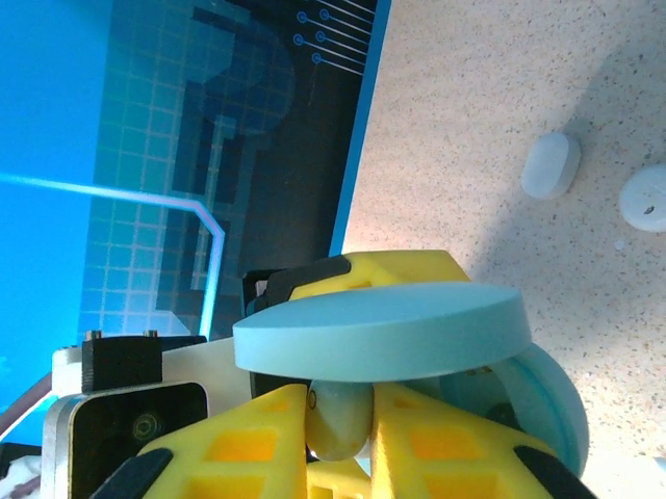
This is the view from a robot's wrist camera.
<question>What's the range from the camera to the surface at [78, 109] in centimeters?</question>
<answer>58.3 cm</answer>
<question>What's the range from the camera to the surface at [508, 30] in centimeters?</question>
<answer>45.0 cm</answer>
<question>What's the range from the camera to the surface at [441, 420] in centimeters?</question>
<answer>7.1 cm</answer>
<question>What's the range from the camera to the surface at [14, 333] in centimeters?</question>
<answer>60.5 cm</answer>
